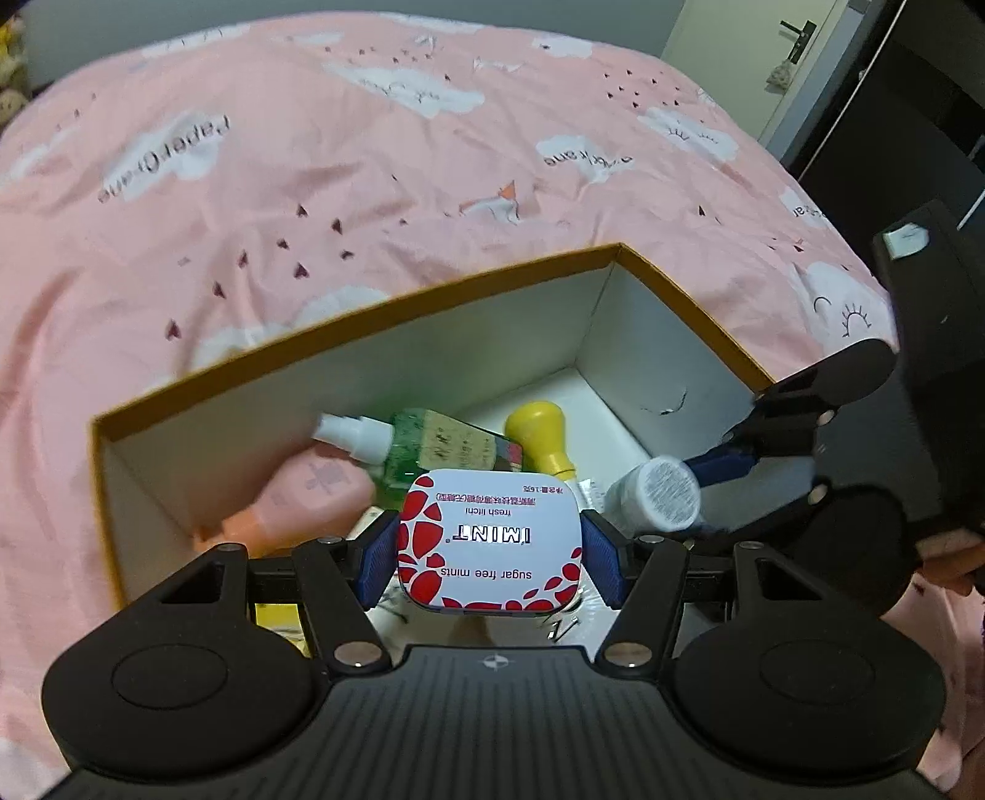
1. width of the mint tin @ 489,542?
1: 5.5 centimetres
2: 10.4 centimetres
1: 5.5 centimetres
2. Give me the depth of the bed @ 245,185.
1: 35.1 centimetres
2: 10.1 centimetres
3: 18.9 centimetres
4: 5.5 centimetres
1: 35.1 centimetres
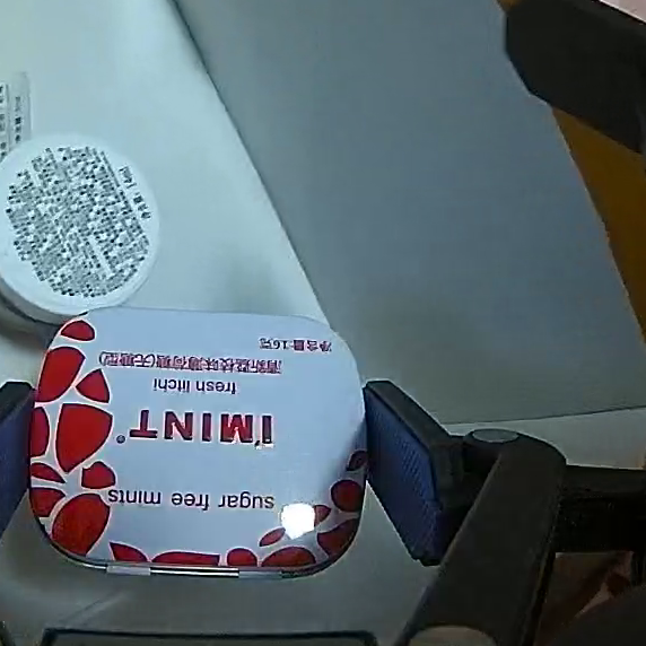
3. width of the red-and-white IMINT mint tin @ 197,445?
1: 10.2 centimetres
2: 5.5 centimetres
2: 5.5 centimetres
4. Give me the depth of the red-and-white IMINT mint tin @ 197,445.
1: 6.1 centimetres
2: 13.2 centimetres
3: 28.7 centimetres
2: 13.2 centimetres
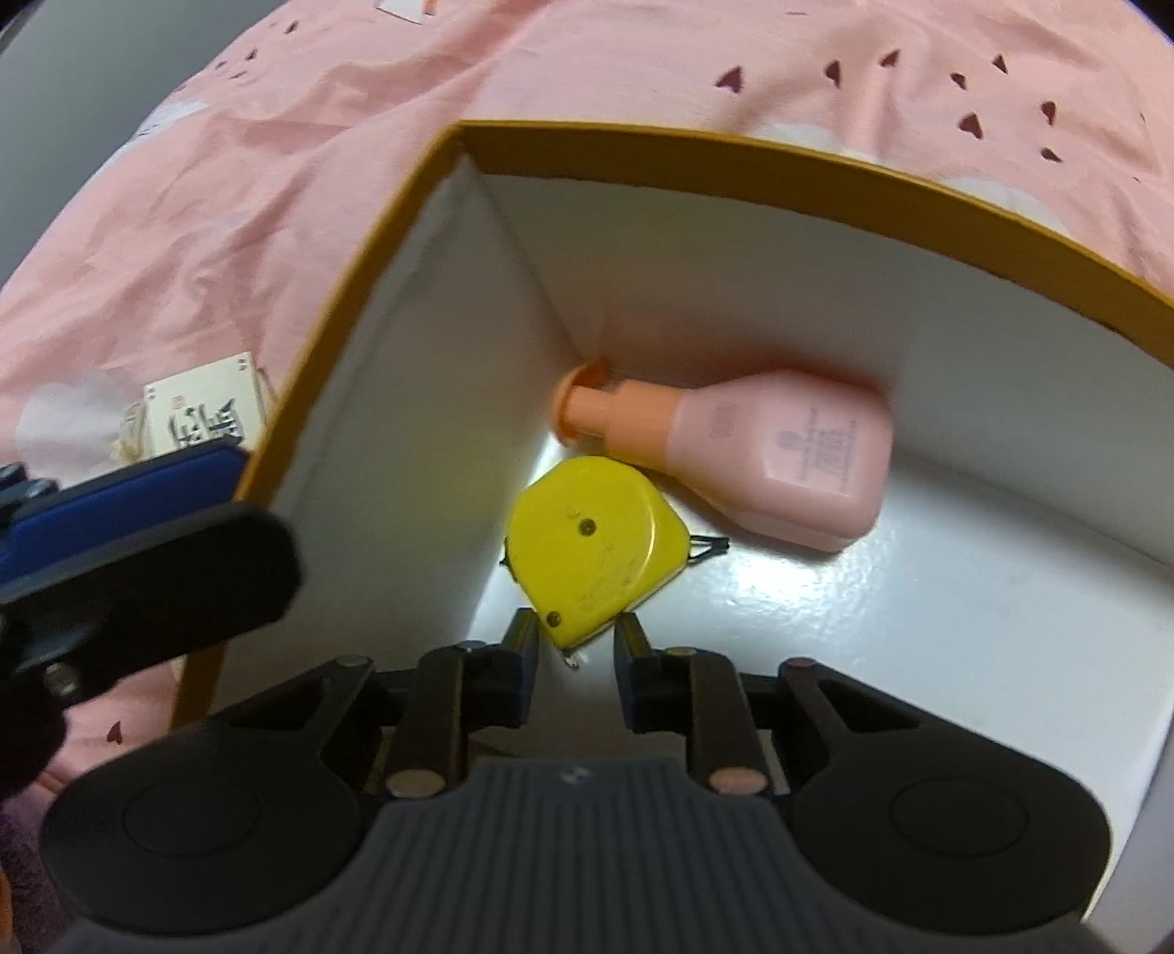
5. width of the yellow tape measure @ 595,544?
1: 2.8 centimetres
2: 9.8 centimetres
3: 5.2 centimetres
3: 5.2 centimetres
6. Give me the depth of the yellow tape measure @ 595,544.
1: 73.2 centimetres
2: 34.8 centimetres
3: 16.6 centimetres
3: 16.6 centimetres
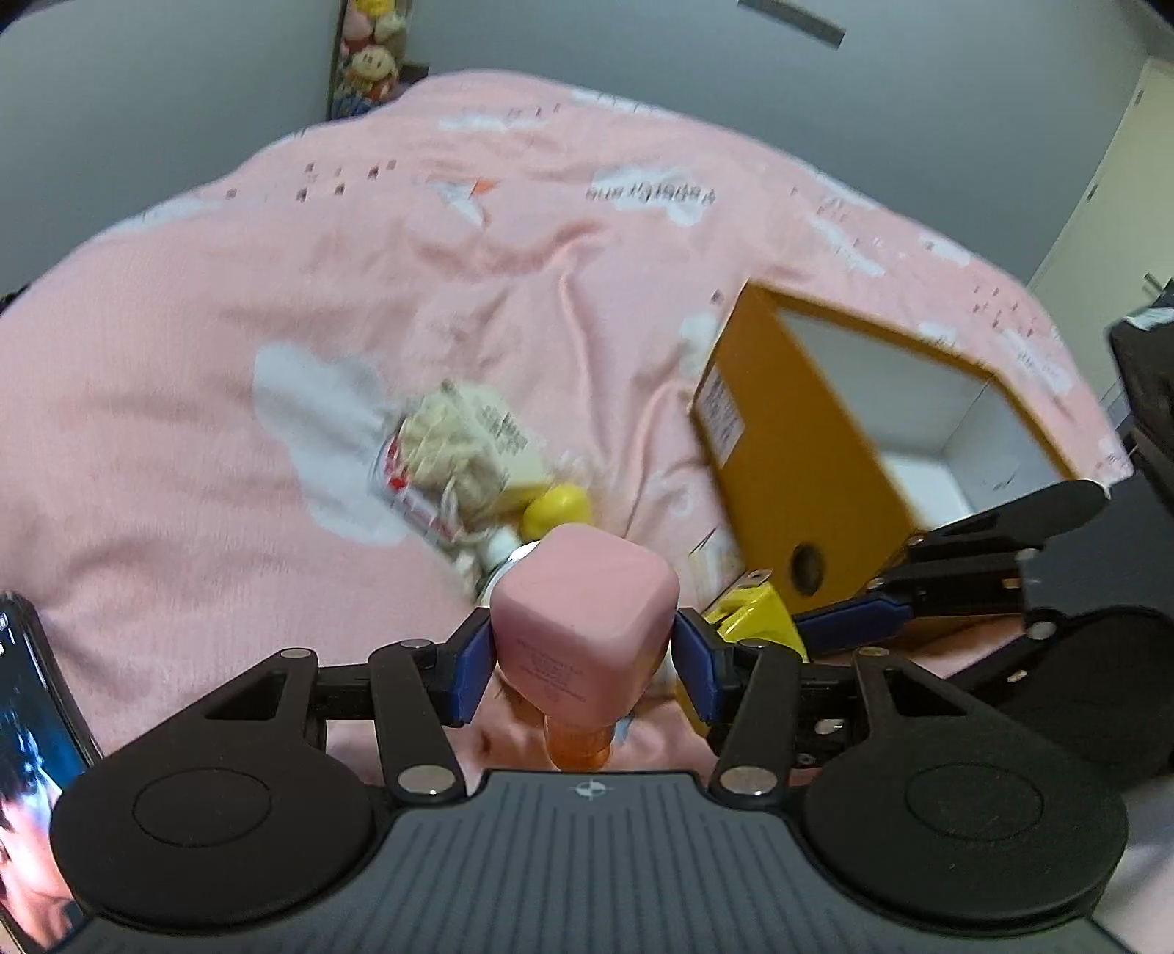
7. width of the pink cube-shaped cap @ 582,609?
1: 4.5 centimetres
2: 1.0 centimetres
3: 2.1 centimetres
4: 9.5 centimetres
1: 4.5 centimetres
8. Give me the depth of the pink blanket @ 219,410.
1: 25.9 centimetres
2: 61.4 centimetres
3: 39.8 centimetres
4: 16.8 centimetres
4: 16.8 centimetres
